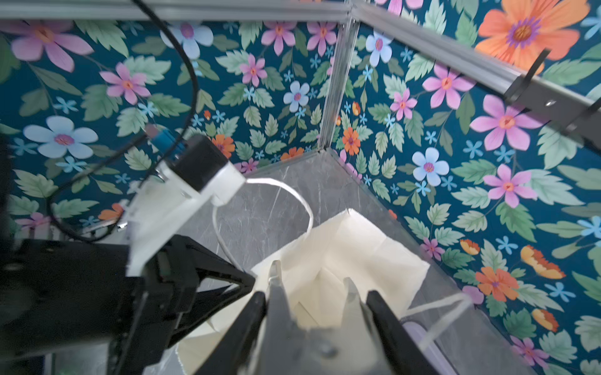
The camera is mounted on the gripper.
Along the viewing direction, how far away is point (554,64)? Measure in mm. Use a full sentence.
The distance between the lens and point (554,64) is 295 mm.
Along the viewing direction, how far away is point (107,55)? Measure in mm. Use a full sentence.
The distance between the lens and point (107,55) is 341 mm.
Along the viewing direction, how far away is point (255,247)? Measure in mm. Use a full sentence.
The distance between the lens and point (255,247) is 503 mm.
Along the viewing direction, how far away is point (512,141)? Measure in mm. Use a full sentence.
The distance between the lens and point (512,141) is 365 mm.
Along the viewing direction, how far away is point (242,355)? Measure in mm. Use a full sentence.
The distance between the lens and point (242,355) is 71 mm.
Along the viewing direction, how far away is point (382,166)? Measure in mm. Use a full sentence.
The distance between the lens and point (382,166) is 616 mm.
